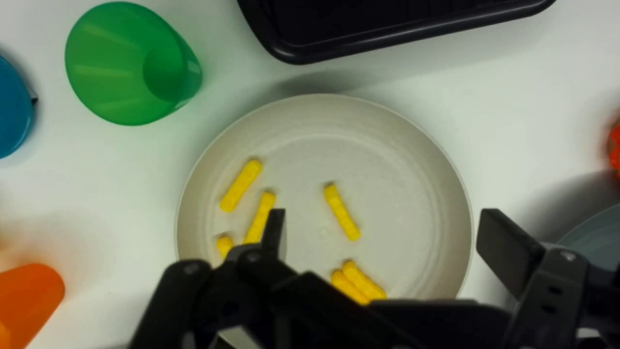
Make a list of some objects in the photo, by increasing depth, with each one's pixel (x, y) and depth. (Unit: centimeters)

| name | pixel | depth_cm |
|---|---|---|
| green plastic cup | [124, 62] | 28.1 |
| black plastic tray | [294, 32] | 29.2 |
| orange plastic cup | [29, 294] | 30.2 |
| yellow stick | [253, 168] | 30.4 |
| blue round lid | [16, 109] | 30.4 |
| yellow stick | [332, 196] | 30.9 |
| gray bowl | [597, 239] | 31.1 |
| beige round plate | [408, 202] | 31.8 |
| yellow stick | [224, 244] | 31.9 |
| yellow stick | [371, 291] | 32.7 |

